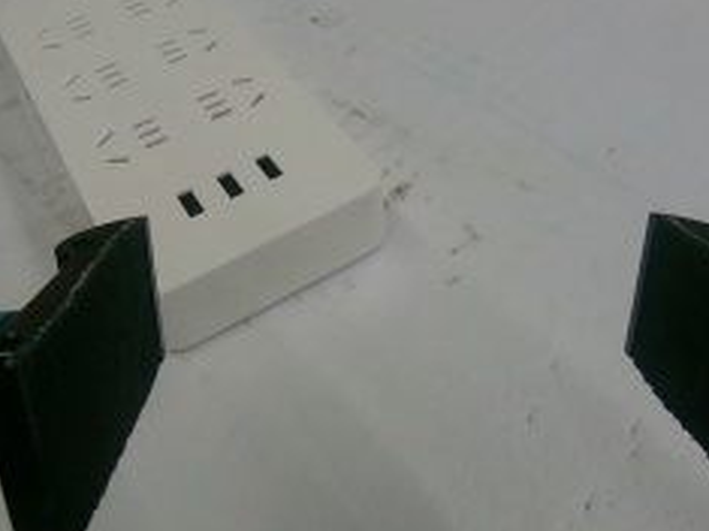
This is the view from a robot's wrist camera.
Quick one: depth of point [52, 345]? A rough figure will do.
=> 8 cm
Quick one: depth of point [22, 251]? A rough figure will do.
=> 24 cm
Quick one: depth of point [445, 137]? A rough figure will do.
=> 26 cm
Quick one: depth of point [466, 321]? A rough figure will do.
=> 21 cm
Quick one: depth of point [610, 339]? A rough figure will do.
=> 20 cm
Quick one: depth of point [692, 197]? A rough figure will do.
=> 24 cm
